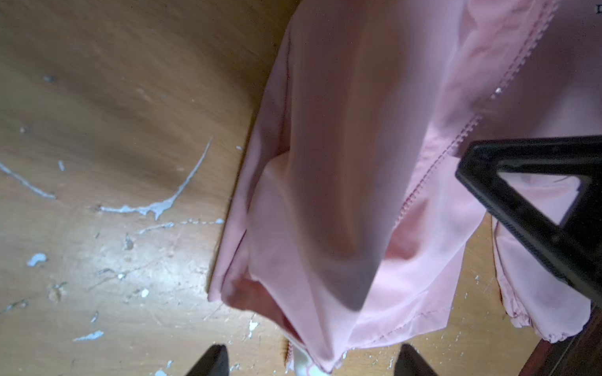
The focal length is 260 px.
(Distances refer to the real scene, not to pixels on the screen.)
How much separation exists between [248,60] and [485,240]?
1.011 ft

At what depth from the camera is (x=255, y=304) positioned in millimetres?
157

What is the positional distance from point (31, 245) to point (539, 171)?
0.223 metres

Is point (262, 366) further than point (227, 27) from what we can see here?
Yes

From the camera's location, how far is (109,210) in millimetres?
125

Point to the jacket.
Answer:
(348, 173)

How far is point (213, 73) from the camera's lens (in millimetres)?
130

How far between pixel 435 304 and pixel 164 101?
0.273 metres

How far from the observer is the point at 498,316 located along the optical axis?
1.257ft

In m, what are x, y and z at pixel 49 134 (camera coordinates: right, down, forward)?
(-0.099, -0.019, 0.110)

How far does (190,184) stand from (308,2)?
0.329 feet

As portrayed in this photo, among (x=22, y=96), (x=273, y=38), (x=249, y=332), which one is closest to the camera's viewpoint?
(x=22, y=96)

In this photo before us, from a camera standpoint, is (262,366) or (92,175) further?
(262,366)

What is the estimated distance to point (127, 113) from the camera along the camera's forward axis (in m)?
0.120

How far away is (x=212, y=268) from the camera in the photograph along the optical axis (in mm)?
155

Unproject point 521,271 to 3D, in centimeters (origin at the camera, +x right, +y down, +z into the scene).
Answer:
(26.5, 9.4, 30.4)

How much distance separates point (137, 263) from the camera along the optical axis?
136 millimetres

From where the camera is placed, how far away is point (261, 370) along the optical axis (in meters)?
0.194
